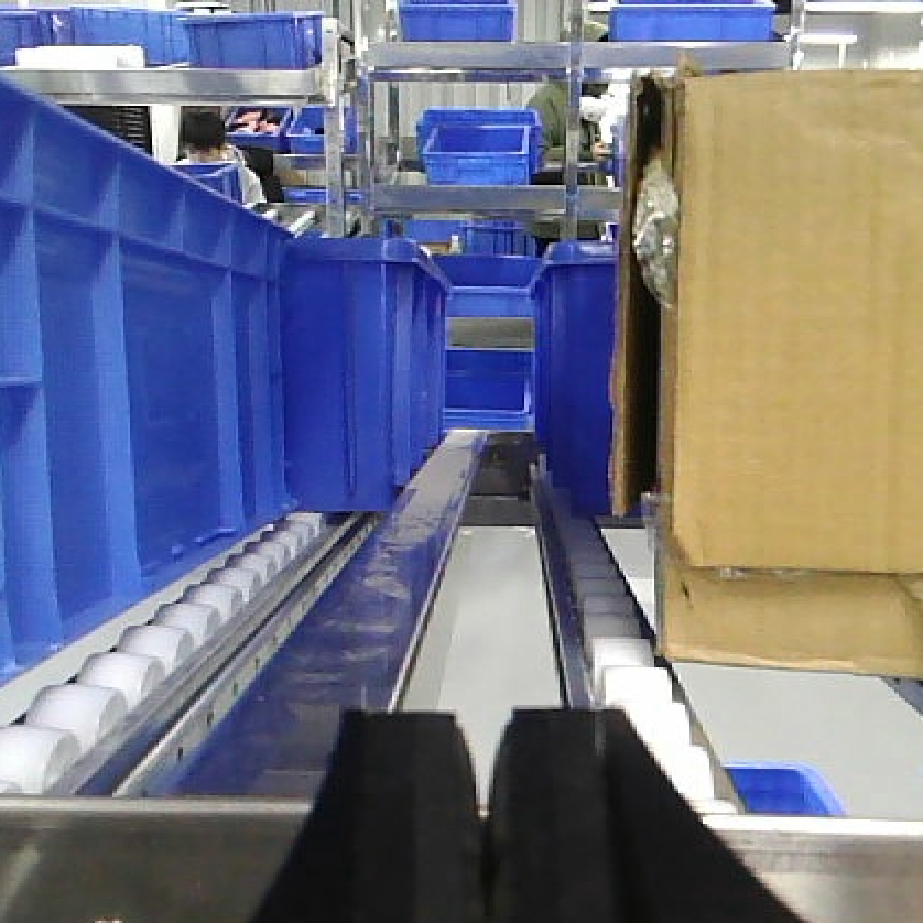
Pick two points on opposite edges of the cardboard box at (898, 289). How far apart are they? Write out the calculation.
Actual span: about 19.1 cm
Endpoints: (898, 73), (898, 677)
Span in the image = 677 - 73 = 604 px
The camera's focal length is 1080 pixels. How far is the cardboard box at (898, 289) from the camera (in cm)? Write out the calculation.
Distance = focal length * actual span / span in the image = 1080 * 19.1 / 604 = 34.2 cm
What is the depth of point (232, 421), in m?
0.535
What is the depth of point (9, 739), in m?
0.290
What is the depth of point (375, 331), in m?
0.670
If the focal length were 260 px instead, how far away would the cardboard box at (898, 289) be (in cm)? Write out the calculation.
Distance = focal length * actual span / span in the image = 260 * 19.1 / 604 = 8.2 cm
